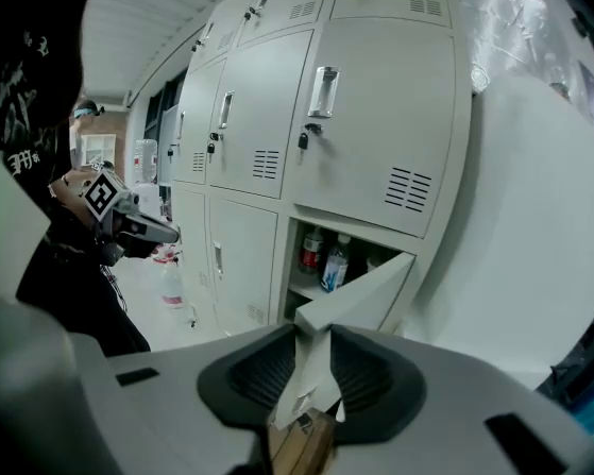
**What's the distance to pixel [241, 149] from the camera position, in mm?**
372mm

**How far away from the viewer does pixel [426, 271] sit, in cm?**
23.5cm

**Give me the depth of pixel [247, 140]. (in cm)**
35.9cm

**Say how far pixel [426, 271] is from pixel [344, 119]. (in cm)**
31.1cm

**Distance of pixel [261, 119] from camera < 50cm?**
yes

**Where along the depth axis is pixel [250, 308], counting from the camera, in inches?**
20.0in

